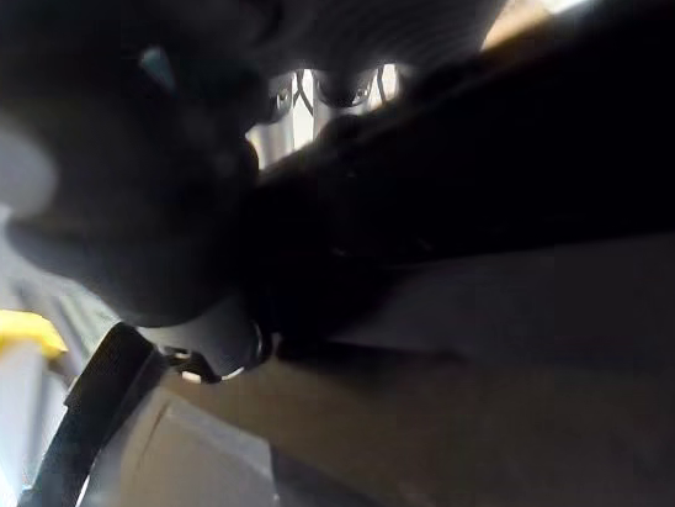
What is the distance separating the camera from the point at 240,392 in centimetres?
9.9

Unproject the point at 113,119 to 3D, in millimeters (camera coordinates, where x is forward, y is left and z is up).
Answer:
(38, 24, 15)

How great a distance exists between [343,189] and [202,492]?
0.09 m

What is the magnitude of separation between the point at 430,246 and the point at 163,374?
0.11 metres

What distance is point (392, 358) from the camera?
0.231 feet

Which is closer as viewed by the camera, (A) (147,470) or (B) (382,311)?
(B) (382,311)

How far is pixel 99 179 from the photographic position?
0.136 ft

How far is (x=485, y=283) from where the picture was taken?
0.06 meters

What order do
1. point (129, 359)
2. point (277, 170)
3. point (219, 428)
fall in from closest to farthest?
point (277, 170) → point (219, 428) → point (129, 359)

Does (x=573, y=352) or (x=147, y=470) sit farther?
(x=147, y=470)

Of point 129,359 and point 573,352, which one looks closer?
point 573,352

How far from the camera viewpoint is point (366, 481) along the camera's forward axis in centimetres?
6.5

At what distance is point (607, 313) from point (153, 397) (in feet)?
0.41

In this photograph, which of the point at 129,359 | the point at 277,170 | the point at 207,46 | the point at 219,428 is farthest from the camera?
the point at 129,359

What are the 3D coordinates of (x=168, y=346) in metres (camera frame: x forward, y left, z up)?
(0.067, 0.031, -0.017)

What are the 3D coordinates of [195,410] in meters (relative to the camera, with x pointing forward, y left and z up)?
(0.108, 0.043, -0.047)

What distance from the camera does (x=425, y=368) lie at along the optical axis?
6.6 centimetres

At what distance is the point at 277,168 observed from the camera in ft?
0.22

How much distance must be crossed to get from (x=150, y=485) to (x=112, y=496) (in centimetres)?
5.6

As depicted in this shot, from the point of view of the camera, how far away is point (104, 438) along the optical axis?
0.16 m

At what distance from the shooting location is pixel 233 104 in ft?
0.15

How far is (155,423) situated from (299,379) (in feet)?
0.23
